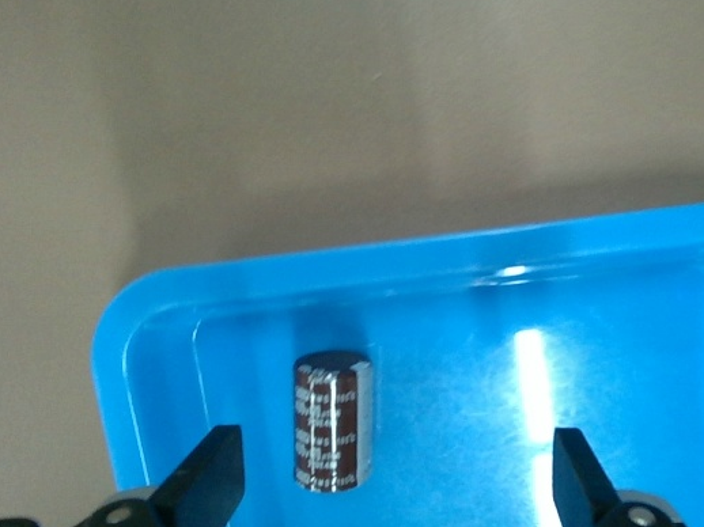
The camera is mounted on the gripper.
- Estimate depth: the small brown cylindrical electrolytic capacitor near (335, 379). No need to be exact.
- Approximately 19 cm.
- Where does the small brown cylindrical electrolytic capacitor near (335, 379) sit, left or right, with respect to the gripper?
- For the small brown cylindrical electrolytic capacitor near (335, 379), it's left.
- In this wrist-cam shot, should you move up or down to point straight at the small brown cylindrical electrolytic capacitor near (335, 379)?
- Up, in the camera frame.
